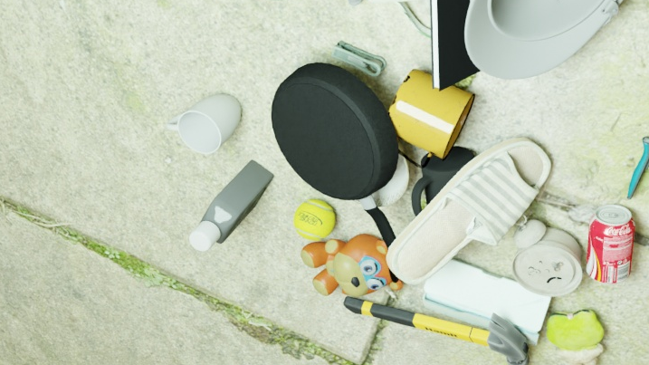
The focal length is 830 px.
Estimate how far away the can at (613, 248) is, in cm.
118.8
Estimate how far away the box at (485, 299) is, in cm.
132.8
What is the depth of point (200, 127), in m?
1.226
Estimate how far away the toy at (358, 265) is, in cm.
133.4
